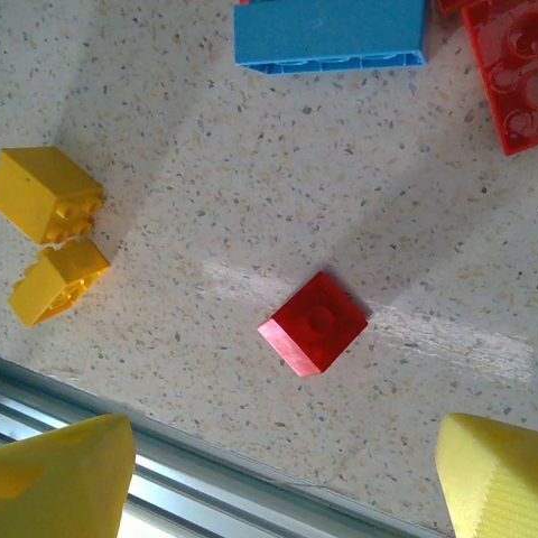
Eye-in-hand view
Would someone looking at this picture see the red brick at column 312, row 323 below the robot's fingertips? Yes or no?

no

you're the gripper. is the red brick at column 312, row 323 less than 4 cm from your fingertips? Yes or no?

no

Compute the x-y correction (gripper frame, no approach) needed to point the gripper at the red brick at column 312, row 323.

right: 1.3 cm; down: 2.9 cm

